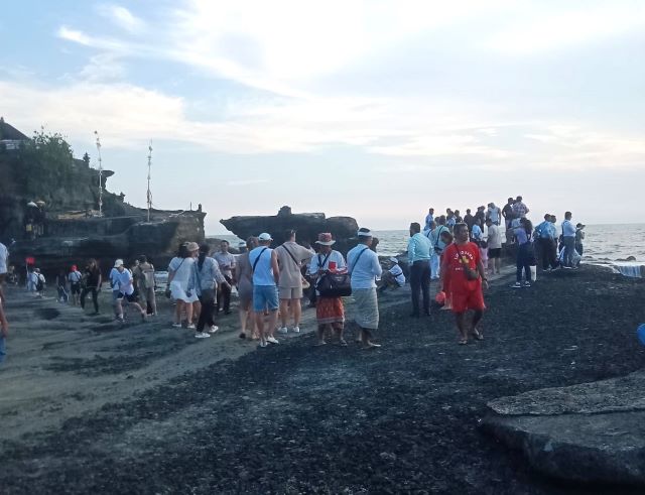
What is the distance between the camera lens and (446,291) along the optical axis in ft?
33.6

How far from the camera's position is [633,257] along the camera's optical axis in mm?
39844

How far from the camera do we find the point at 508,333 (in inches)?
422

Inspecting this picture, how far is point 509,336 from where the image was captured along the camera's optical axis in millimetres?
10406

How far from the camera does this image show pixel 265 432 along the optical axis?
6004 millimetres

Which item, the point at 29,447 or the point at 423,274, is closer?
the point at 29,447

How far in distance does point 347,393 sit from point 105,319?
479 inches

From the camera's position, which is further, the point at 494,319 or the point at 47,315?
the point at 47,315

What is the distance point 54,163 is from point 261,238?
152 ft

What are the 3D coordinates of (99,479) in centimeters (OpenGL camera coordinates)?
(-175, -182, -494)

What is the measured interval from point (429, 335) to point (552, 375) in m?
3.77

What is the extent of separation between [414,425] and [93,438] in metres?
3.06

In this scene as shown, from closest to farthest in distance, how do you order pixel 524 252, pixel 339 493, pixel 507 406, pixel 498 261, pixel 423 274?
pixel 339 493 → pixel 507 406 → pixel 423 274 → pixel 524 252 → pixel 498 261

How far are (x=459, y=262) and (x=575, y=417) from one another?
4.67 metres

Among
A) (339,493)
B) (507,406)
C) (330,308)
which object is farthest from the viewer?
(330,308)

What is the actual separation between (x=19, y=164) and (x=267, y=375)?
164 feet

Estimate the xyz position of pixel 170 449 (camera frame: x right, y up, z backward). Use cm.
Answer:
(-135, -180, -562)

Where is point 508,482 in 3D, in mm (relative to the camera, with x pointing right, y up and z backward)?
(1373, -1733, -4652)

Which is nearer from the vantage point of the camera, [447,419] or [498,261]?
[447,419]

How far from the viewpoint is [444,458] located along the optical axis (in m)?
5.15

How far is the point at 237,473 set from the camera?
16.5ft

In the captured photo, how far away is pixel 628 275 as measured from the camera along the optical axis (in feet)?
73.7

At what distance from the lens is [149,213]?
52938 mm
